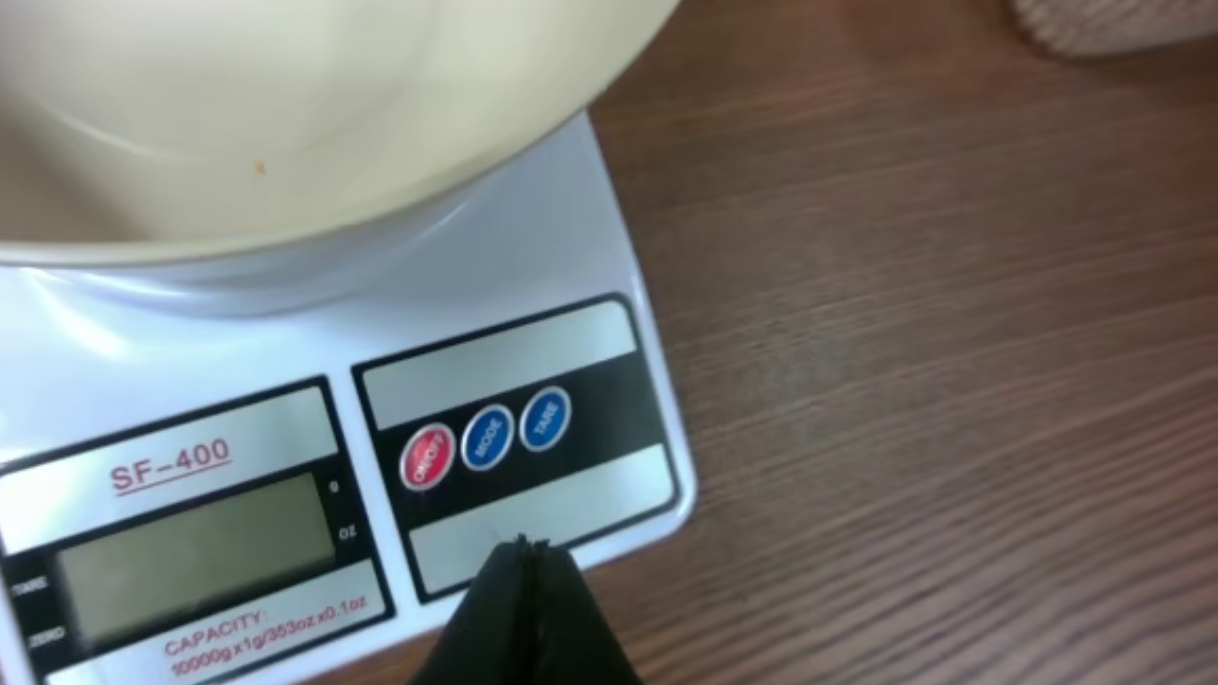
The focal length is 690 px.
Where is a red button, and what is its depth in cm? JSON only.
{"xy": [427, 454], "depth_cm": 15.4}
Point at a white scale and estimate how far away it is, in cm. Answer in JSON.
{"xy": [238, 484], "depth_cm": 14.3}
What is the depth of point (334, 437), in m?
0.148
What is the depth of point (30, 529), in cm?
13.2
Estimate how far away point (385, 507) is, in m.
0.151
